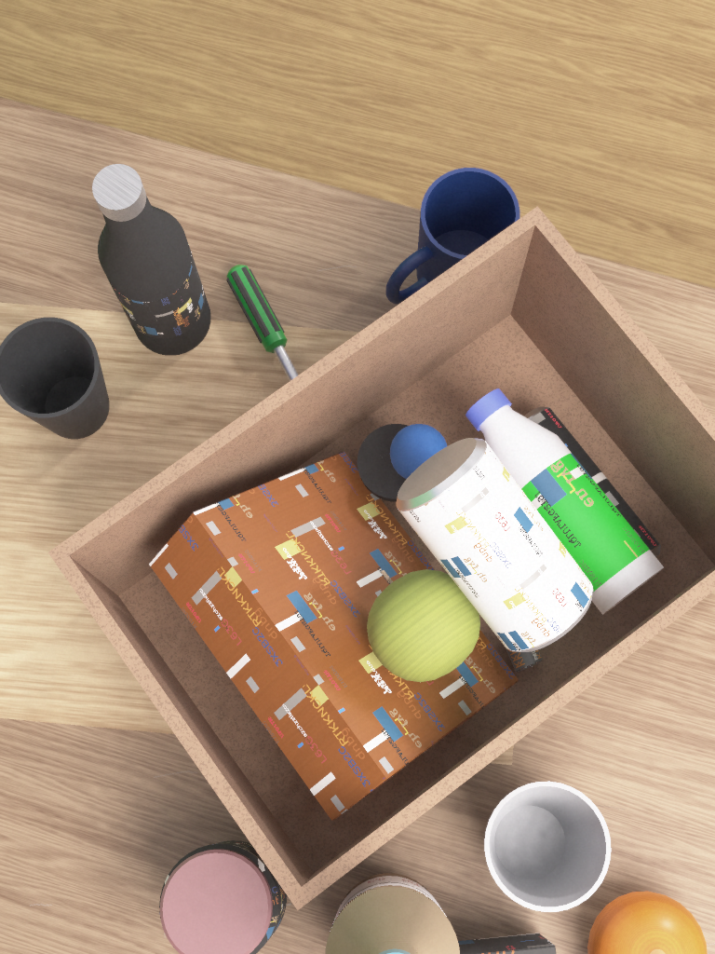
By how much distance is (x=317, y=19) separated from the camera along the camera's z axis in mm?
2167

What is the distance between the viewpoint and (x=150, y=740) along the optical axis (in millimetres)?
985

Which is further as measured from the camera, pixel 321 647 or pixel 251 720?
pixel 251 720

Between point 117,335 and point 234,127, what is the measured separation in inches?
45.47

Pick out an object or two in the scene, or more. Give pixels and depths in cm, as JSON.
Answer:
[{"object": "can", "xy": [495, 545], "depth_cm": 80.4}, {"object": "ball", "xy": [414, 447], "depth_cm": 92.5}]

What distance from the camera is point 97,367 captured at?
0.947m

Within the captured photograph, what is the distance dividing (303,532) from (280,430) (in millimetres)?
69

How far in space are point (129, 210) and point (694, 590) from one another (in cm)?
41.1

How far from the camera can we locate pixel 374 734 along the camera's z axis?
2.747 ft

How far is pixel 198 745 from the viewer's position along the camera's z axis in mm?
815

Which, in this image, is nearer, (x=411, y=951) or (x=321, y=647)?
(x=411, y=951)

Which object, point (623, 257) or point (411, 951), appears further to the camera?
point (623, 257)

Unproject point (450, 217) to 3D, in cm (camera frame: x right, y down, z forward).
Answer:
(7.0, -19.6, 104.2)

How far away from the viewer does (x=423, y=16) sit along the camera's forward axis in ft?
7.107

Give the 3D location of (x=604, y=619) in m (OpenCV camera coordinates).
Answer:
(0.178, 0.102, 0.997)

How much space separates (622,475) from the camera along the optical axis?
1021mm

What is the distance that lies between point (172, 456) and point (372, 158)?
1.188 meters

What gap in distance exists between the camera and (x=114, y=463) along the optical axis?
103.1 cm
